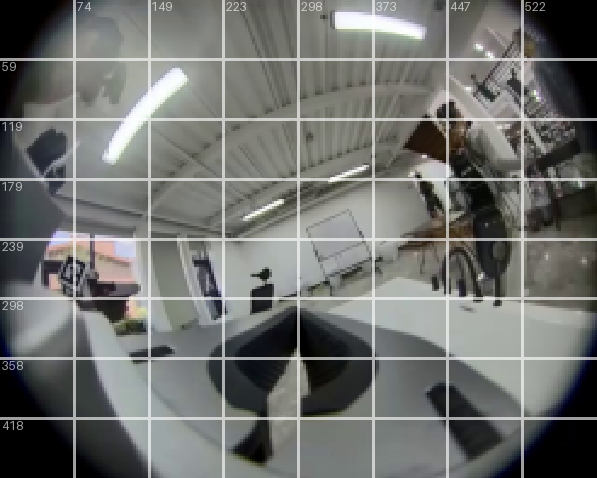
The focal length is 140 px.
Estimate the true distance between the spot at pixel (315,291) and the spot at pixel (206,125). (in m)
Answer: 4.31
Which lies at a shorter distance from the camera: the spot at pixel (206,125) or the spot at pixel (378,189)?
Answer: spot at pixel (206,125)
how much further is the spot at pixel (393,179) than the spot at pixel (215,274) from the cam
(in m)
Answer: 0.75
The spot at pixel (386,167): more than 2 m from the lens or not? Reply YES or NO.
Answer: YES
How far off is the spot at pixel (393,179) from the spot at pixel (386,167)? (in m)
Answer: 0.53
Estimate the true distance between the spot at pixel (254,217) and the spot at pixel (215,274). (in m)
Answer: 2.06
